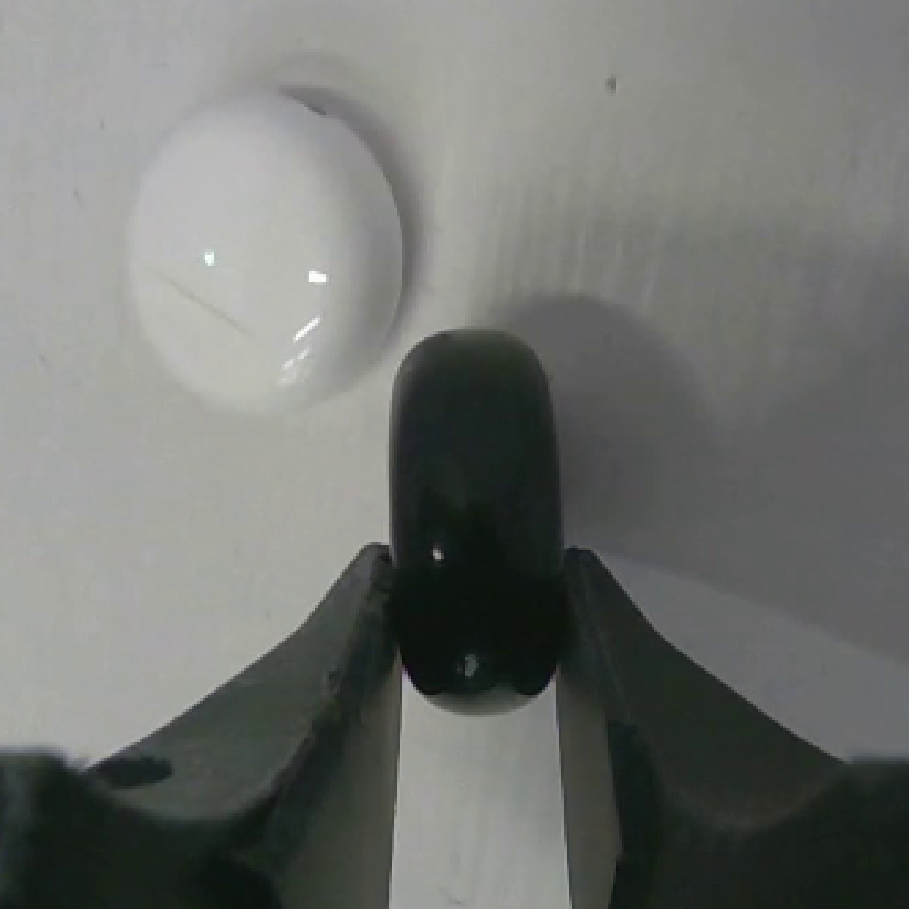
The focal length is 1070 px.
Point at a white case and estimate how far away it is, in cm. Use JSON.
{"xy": [266, 253], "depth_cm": 15.7}
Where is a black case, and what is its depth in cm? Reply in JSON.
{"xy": [477, 450], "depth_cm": 12.3}
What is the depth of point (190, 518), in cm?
20.2
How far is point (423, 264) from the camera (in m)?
0.166
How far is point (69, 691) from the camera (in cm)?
23.1
